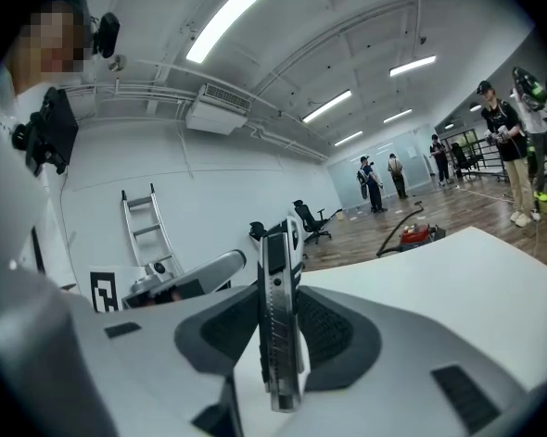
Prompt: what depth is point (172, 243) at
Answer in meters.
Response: It's 1.649 meters away.

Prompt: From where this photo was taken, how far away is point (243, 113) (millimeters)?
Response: Point (243, 113) sits about 2243 millimeters away.

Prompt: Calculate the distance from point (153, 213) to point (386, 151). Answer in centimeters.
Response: Best guess: 772.7 centimeters.

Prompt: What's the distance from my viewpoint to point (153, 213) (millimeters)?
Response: Point (153, 213) sits about 1544 millimeters away.

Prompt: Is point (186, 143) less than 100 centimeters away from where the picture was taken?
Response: No

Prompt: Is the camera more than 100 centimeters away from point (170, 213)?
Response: Yes

